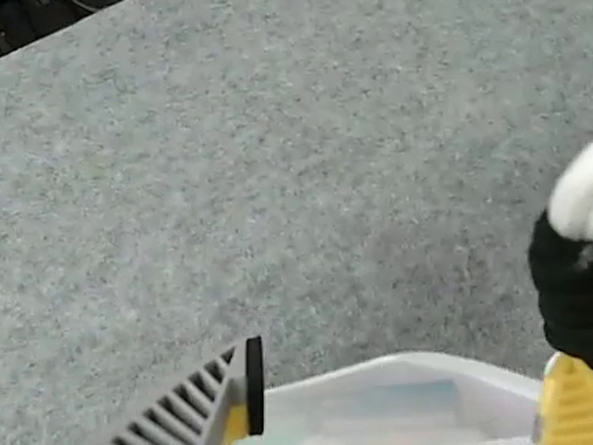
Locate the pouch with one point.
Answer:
[412,401]

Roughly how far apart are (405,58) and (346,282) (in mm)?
194

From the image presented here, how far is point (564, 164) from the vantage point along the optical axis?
0.419m

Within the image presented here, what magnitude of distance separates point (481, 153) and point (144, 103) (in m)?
0.243

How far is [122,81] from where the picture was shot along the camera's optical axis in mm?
478

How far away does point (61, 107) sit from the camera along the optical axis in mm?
467

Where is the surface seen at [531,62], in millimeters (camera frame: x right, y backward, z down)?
(172, -470, -117)

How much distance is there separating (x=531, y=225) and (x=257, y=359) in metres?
0.308

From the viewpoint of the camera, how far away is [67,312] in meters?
0.376

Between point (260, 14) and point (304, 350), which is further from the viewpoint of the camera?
point (260, 14)

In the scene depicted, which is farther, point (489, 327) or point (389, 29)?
point (389, 29)

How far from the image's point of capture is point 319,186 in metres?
0.418

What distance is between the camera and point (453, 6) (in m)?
0.505

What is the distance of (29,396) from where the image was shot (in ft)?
1.145

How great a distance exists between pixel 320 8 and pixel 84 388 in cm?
33.9

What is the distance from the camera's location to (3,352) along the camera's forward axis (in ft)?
1.195

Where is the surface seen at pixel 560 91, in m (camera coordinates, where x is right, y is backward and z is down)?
(0.187, -0.453, -0.092)

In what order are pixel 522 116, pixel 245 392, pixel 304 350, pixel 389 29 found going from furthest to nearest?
pixel 389 29, pixel 522 116, pixel 304 350, pixel 245 392
